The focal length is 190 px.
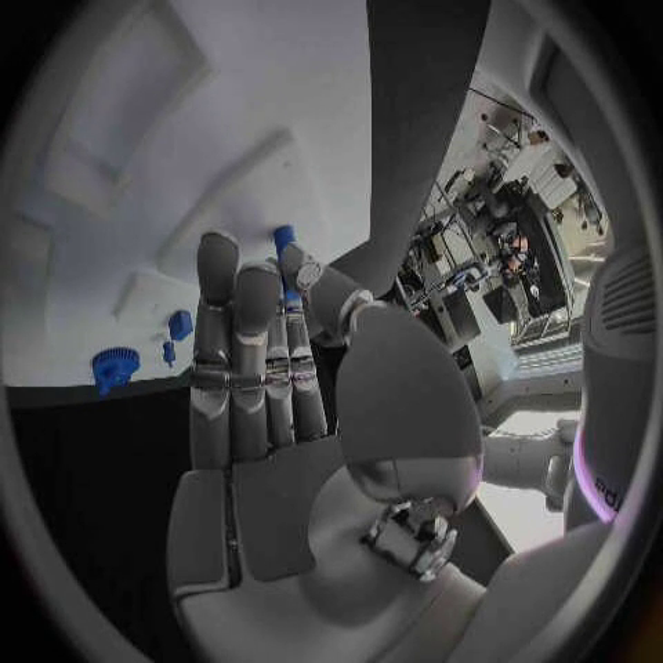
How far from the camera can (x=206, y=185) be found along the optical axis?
0.076 metres

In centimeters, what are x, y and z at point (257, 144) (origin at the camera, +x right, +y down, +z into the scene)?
(-3.5, -7.7, 7.4)

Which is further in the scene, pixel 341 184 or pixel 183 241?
pixel 341 184

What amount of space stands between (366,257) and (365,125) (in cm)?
20.3

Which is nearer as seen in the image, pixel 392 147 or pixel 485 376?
pixel 392 147

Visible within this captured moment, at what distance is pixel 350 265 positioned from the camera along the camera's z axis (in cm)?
28.6

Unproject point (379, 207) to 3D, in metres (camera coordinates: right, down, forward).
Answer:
(0.058, -0.108, 0.183)

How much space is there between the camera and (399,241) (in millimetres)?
285

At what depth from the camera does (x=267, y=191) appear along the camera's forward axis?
3.94 inches

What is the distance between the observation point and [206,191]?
3.08 inches

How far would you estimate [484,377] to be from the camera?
9.516 ft

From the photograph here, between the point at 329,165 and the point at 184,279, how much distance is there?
5.07 inches

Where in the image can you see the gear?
(115, 368)

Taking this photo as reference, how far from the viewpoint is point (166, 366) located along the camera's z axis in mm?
237

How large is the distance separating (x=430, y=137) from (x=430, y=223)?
1.203 meters

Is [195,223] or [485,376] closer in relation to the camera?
[195,223]

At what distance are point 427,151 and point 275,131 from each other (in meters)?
0.141

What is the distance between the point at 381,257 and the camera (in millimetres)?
315
